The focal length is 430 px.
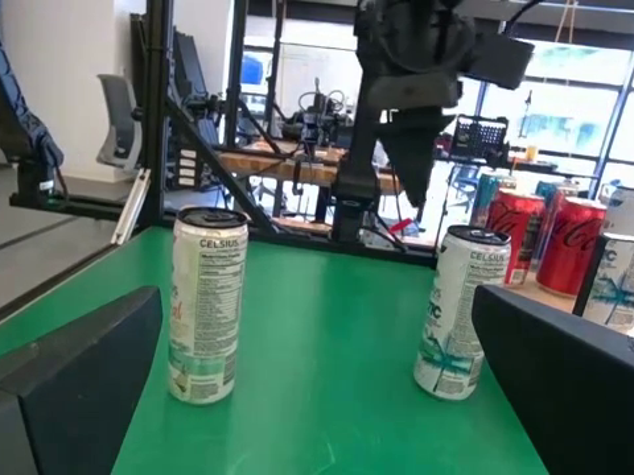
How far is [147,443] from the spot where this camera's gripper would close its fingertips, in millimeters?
280

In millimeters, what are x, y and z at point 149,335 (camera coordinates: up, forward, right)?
(-22, 95, -38)

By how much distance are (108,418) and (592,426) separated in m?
0.09

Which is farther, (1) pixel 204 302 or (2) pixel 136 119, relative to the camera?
(2) pixel 136 119

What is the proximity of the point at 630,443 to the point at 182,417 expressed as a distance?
339mm

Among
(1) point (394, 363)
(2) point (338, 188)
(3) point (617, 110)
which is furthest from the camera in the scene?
(3) point (617, 110)

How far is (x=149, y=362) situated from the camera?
96 mm

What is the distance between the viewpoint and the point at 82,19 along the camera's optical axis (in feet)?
10.77

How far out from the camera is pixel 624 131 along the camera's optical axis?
394.1 centimetres

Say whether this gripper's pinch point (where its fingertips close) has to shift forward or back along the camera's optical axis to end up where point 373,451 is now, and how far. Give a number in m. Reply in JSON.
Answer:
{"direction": "forward", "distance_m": 0.234}

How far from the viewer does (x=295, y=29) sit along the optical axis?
362.2 cm

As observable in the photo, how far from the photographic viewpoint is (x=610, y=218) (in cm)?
49.6

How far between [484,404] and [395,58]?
333 millimetres

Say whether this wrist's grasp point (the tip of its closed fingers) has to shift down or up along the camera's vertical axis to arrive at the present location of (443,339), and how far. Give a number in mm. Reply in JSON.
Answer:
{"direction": "down", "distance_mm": 75}

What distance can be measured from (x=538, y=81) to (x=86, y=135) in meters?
3.99

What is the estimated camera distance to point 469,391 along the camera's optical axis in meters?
0.42

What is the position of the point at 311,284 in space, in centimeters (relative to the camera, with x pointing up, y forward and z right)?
(-7.2, 66.4, -1.1)

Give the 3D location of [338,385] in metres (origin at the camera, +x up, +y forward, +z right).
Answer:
(-0.145, 0.421, 0.020)

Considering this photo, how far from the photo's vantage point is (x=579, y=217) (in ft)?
1.83

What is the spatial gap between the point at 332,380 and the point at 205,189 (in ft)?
1.97

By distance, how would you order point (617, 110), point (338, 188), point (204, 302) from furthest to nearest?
1. point (617, 110)
2. point (338, 188)
3. point (204, 302)

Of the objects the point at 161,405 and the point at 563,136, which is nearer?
the point at 161,405

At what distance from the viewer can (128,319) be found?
0.08 metres

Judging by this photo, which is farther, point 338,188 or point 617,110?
point 617,110

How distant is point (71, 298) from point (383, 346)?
15.22 inches

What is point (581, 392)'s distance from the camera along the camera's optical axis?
3.07 inches

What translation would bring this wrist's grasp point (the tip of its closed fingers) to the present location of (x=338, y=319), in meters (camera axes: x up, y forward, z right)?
(-0.089, 0.453, 0.024)
